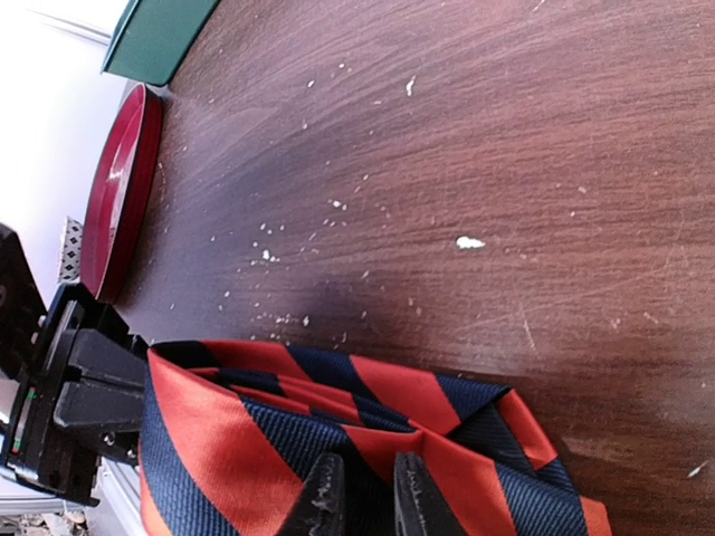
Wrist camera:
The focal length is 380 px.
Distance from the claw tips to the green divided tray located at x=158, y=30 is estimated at 0.431 meters.
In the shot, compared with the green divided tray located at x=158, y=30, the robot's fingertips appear lower.
